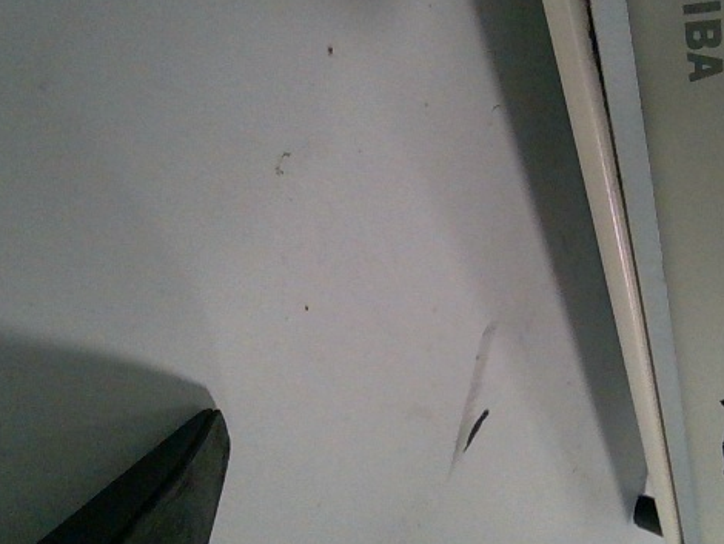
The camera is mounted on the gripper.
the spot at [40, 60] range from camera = 7 cm
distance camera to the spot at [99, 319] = 8 cm
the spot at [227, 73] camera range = 9 cm
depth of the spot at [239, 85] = 10 cm
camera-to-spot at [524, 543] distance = 20 cm
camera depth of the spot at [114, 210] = 8 cm
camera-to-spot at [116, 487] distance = 8 cm
